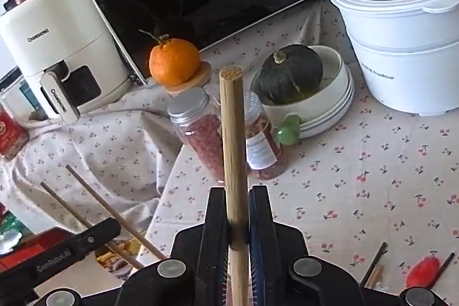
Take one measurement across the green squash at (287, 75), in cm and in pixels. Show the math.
Physical size: about 8.0 cm
Endpoints: (274, 53), (302, 99)
Size in pixels = sqrt((302 - 274)^2 + (99 - 53)^2) = 54 px
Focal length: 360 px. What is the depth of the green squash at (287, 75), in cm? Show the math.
Depth = focal length * physical size / size in pixels = 360 * 8.0 / 54 = 53.3 cm
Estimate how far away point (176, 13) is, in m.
0.627
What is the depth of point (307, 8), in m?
0.715
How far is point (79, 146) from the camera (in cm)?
71.8
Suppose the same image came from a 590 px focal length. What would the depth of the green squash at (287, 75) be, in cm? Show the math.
Depth = focal length * physical size / size in pixels = 590 * 8.0 / 54 = 87.4 cm
